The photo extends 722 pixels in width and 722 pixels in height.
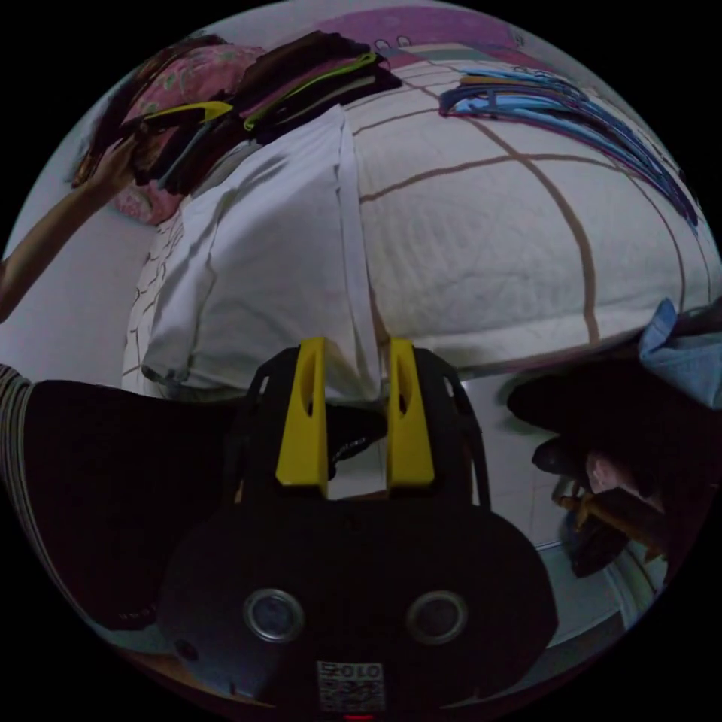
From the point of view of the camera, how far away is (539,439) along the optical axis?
85.7 centimetres

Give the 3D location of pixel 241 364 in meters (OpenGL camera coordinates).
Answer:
(-0.200, 0.008, -0.313)

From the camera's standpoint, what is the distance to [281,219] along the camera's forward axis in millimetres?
288

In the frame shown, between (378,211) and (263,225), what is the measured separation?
0.230 metres

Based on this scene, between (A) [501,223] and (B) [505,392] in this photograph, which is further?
(B) [505,392]

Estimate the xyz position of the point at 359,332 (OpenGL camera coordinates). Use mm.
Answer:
(-3, 41, -231)

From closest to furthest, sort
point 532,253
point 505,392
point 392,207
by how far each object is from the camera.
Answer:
point 532,253, point 392,207, point 505,392

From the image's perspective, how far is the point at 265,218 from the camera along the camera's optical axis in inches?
12.16

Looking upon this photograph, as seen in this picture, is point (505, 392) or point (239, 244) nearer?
point (239, 244)

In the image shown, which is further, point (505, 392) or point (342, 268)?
point (505, 392)

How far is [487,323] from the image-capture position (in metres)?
0.205

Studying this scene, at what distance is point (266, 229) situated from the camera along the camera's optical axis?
0.992 feet

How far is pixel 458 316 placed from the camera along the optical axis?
20.9 centimetres

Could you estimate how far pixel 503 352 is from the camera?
20.8cm

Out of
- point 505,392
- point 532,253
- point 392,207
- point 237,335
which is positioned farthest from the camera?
point 505,392

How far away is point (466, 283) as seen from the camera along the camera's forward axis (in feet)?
0.627

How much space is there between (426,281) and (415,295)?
0.74 inches

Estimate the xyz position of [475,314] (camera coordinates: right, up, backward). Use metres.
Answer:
(0.121, 0.058, -0.203)

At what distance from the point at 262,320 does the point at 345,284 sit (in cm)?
13.2

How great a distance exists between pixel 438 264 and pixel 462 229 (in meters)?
0.050

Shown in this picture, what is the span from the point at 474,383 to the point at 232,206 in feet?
4.046

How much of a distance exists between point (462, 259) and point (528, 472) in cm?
127.8

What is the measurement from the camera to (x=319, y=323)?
24.2 centimetres
